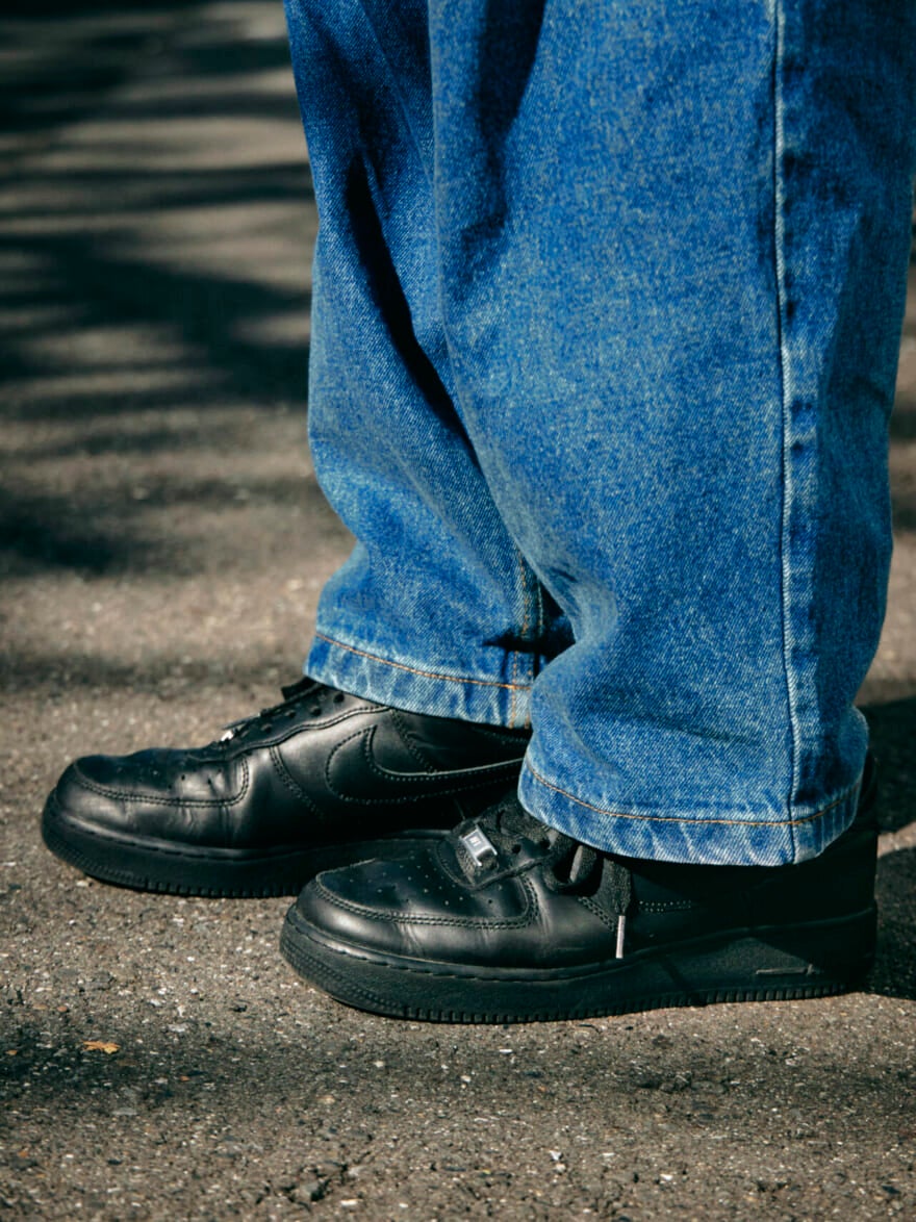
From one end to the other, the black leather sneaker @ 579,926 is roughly 29.3 centimeters.
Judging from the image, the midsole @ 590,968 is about 27.7 centimeters long.
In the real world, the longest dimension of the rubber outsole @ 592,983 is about 28.4 centimeters.
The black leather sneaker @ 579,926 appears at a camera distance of 104.3 centimeters.
